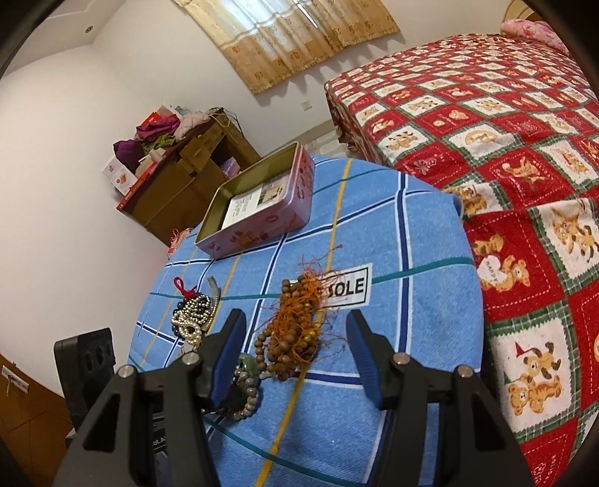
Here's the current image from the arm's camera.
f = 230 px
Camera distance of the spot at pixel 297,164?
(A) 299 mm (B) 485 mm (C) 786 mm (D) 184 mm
A

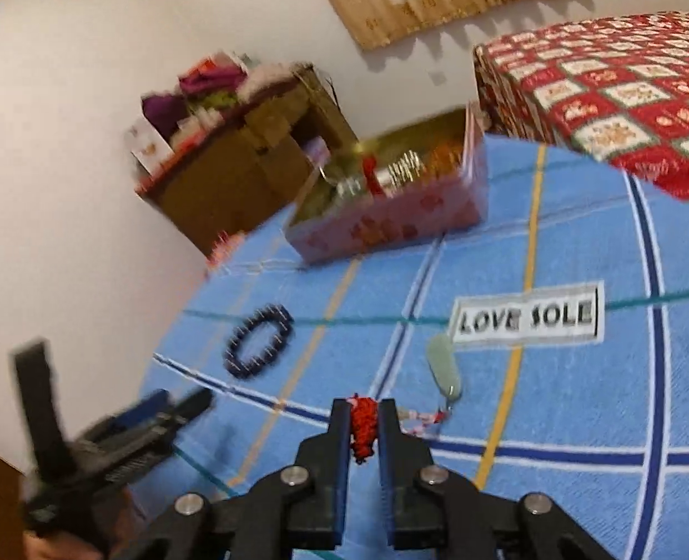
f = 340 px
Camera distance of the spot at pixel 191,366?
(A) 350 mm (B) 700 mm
A

